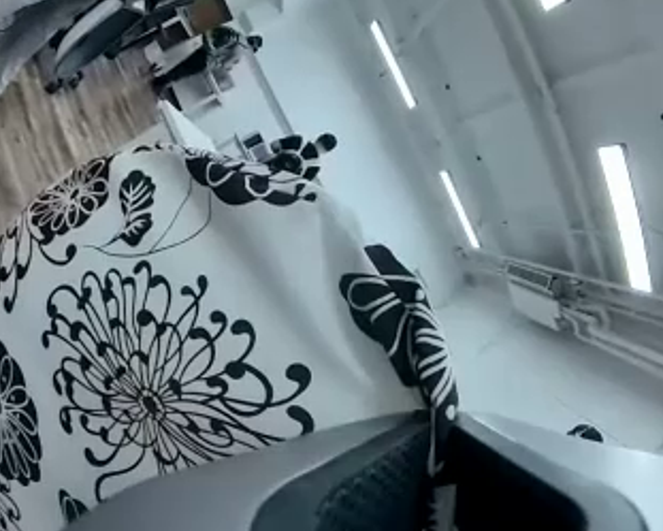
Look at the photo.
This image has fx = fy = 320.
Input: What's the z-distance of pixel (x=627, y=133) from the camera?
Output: ~1.86 meters
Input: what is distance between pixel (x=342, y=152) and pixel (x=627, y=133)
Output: ~4.15 meters
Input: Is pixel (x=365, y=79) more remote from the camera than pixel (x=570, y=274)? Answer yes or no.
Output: yes
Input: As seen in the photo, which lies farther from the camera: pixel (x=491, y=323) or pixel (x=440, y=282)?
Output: pixel (x=440, y=282)
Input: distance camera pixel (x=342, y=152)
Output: ~5.22 meters
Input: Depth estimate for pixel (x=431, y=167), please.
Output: ~5.04 meters
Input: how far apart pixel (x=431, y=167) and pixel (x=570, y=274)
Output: ~3.00 meters
